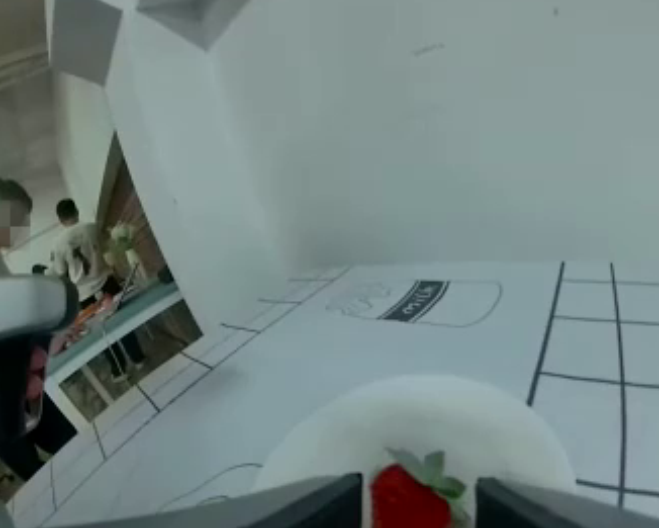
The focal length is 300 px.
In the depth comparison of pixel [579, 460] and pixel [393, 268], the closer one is pixel [579, 460].
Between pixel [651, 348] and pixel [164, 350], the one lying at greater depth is pixel [164, 350].
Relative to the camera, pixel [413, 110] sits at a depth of 43 centimetres.
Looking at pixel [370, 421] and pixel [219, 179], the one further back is pixel [219, 179].
